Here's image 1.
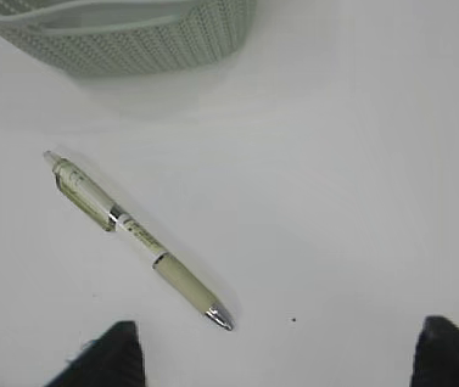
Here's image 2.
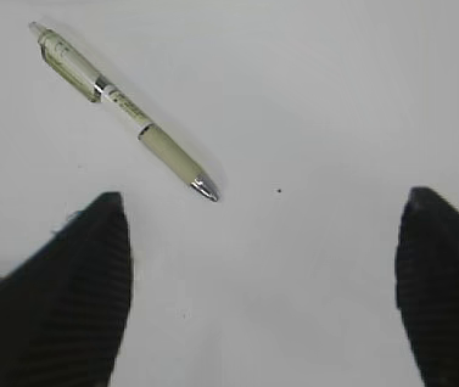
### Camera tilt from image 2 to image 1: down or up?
up

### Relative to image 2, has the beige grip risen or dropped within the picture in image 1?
dropped

